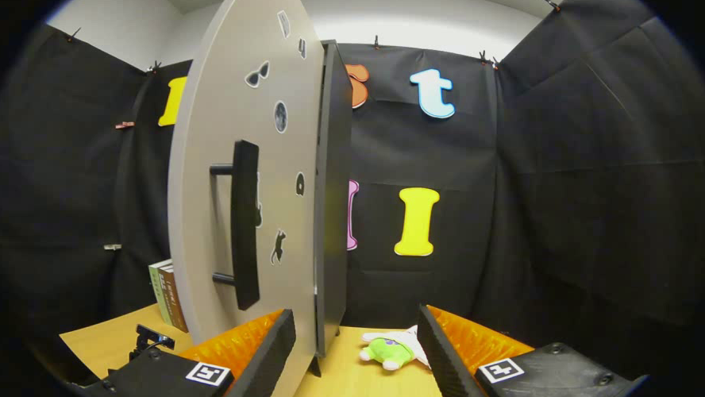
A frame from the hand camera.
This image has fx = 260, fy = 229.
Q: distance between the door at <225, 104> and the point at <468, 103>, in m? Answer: Approx. 1.004 meters
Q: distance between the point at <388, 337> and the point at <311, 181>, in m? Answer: Approx. 0.511 meters
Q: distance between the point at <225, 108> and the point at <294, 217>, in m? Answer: Approx. 0.218 meters
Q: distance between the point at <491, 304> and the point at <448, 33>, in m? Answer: Approx. 1.395 meters
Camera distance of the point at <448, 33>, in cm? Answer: Approx. 93.0 centimeters
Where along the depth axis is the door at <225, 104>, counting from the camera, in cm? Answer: Approx. 17.3 centimeters
